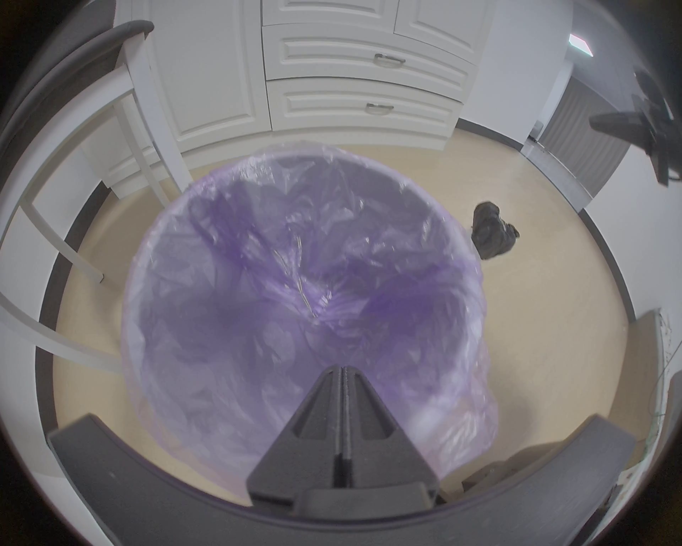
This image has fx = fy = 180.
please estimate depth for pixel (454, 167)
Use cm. 67.2 cm
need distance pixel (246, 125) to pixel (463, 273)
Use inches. 30.1 in
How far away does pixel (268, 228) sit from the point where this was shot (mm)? 186 mm
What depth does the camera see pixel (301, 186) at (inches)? 6.1 in
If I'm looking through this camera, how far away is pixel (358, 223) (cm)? 17.1 cm
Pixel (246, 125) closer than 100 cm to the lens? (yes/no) yes
